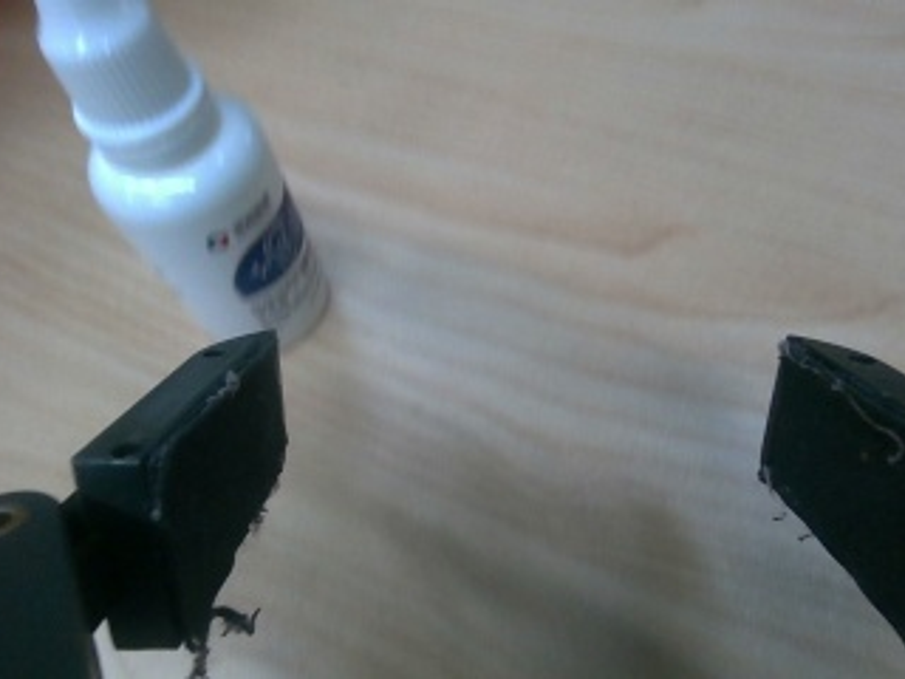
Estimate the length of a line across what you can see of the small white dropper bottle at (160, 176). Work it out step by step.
Actual size ~ 2.9 cm
Endpoints: (111, 219), (244, 105)
Apparent size = sqrt((244 - 111)**2 + (219 - 105)**2) = 175 px
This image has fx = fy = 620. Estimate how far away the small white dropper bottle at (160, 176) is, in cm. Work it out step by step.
Depth = focal length * actual size / apparent size = 620 * 2.9 / 175 = 10.3 cm
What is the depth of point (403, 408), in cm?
13.4
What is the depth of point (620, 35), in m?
0.19
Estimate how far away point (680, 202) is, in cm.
15.8
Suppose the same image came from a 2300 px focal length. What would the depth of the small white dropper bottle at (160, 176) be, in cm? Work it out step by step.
Depth = focal length * actual size / apparent size = 2300 * 2.9 / 175 = 38.1 cm
